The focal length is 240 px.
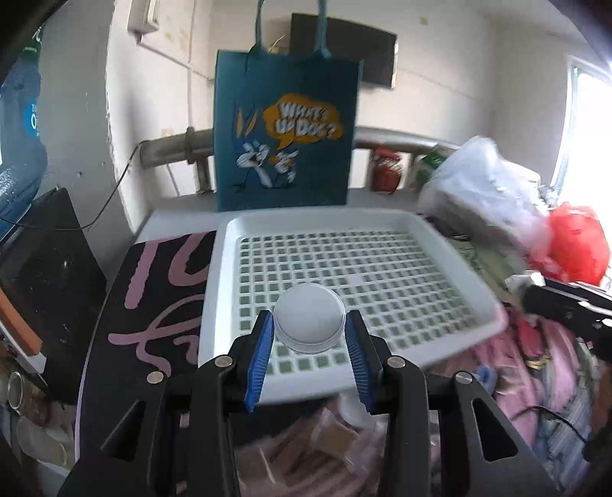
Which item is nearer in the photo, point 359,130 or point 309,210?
point 309,210

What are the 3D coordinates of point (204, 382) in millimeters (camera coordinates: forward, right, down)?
(65, -34, 42)

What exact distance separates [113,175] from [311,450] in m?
0.453

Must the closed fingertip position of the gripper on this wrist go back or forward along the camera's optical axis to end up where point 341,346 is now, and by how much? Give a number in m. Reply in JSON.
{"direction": "forward", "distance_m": 0.067}

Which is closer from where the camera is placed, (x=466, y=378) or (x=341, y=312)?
(x=466, y=378)

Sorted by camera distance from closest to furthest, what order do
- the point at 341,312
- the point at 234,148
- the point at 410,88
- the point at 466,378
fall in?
the point at 466,378, the point at 341,312, the point at 234,148, the point at 410,88

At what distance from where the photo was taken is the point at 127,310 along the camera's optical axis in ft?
0.686

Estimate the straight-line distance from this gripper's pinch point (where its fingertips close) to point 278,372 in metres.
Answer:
0.078

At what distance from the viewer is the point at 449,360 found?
7.65 inches

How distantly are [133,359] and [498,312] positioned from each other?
1.297 feet

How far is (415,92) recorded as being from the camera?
53.03 inches

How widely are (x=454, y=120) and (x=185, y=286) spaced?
2.320 metres

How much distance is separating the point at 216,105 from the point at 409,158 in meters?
0.500

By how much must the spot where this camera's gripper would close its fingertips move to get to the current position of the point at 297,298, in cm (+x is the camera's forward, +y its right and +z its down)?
(-1.0, -0.5, -1.3)

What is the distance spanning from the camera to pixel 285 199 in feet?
1.427

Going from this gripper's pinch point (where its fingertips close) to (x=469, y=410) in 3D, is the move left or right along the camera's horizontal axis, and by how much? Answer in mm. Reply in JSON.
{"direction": "right", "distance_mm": 50}

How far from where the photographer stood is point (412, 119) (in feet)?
4.885

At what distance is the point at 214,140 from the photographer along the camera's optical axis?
331 mm

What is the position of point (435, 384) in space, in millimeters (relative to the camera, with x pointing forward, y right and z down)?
(67, 46, 46)

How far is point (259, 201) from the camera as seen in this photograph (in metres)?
0.423

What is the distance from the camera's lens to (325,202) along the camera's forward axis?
0.453m

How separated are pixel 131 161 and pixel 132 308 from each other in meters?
0.289

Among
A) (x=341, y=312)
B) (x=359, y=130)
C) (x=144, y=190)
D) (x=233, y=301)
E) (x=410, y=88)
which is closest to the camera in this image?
(x=341, y=312)

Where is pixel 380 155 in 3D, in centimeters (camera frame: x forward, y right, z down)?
(48.8, 16.8, -23.3)

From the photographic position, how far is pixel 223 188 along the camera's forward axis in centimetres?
38.8

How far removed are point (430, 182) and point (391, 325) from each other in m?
0.378
